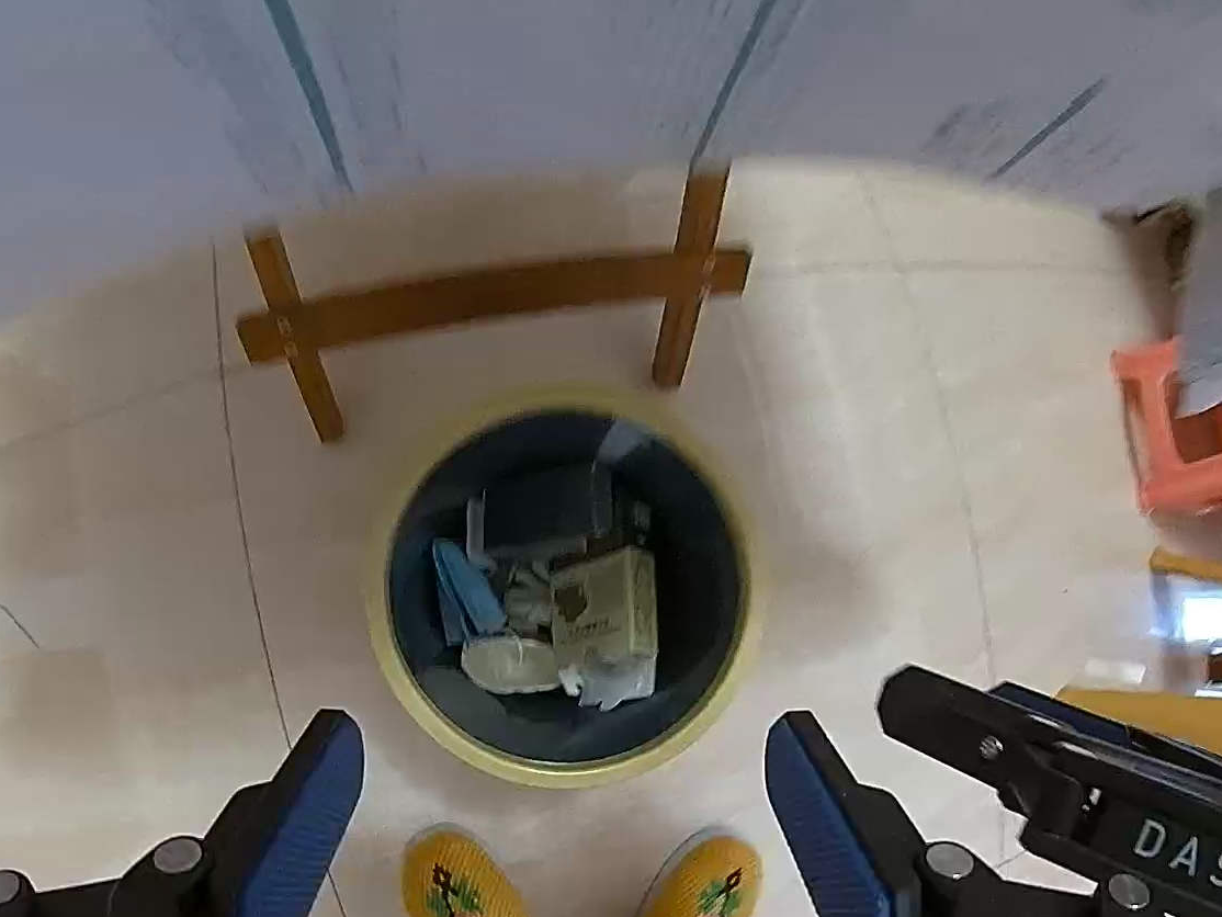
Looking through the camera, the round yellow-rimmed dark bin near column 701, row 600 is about 46.7 centimeters away.
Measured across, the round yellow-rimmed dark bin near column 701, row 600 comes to 23.6 centimeters.
